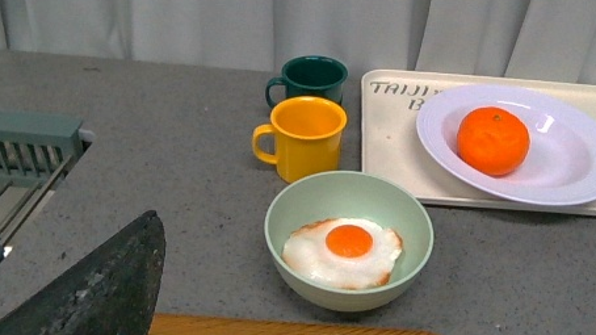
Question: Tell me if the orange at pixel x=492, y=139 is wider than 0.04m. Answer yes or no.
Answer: Yes

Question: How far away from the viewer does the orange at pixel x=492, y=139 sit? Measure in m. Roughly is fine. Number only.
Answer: 0.55

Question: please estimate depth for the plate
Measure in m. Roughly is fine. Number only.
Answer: 0.60

